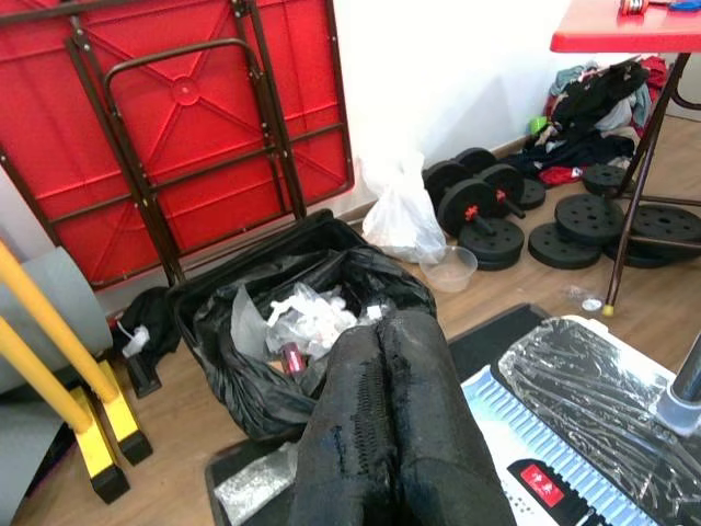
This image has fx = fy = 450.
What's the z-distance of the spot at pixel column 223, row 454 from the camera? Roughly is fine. Approximately 99 centimeters.
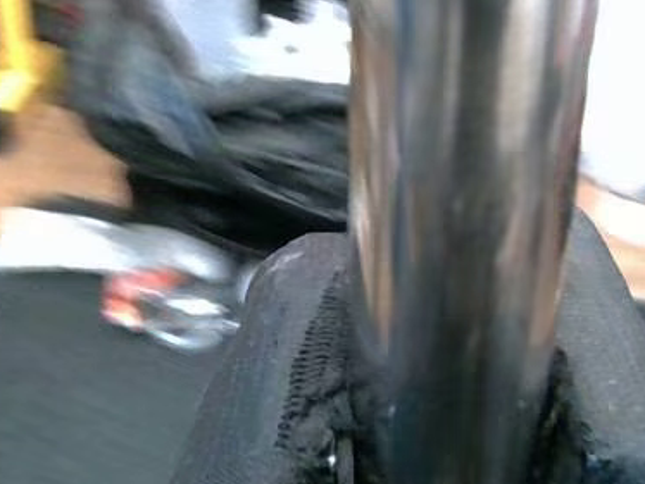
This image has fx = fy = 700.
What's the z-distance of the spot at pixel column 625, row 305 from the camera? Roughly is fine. Approximately 7 centimeters.
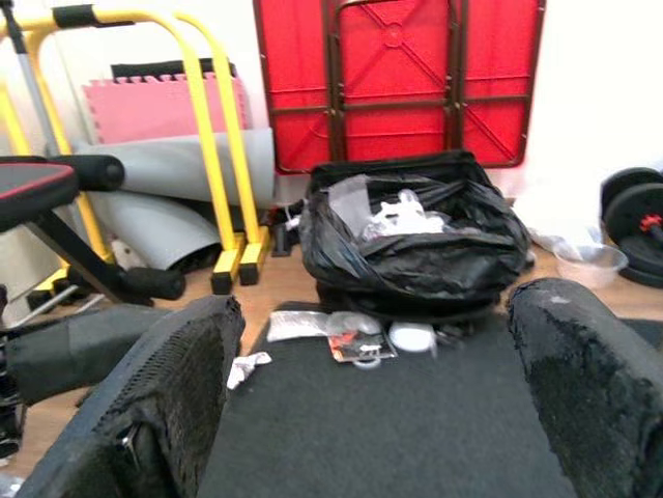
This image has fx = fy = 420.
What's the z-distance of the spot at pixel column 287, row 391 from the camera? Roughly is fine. Approximately 83 centimeters.
